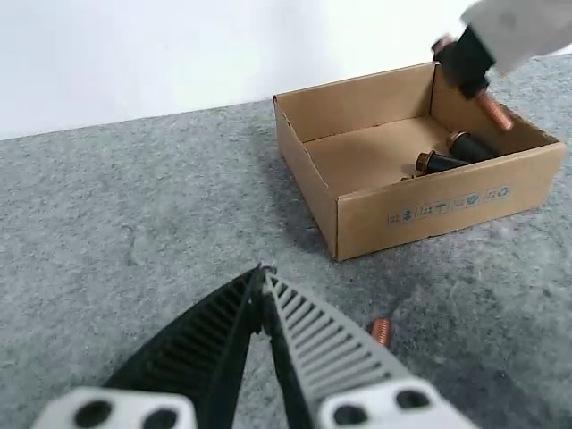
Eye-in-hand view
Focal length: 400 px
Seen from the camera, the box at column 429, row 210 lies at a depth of 247 millimeters.
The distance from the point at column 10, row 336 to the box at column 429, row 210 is 265 millimeters.
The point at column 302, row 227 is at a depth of 287 millimeters.
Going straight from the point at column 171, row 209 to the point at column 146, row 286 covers 75 millimeters.
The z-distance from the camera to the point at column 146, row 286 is 261 millimeters.
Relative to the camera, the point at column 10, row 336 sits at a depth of 242 millimeters.
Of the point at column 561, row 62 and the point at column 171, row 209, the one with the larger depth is the point at column 561, row 62.
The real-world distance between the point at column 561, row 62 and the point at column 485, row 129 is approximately 217 millimeters.
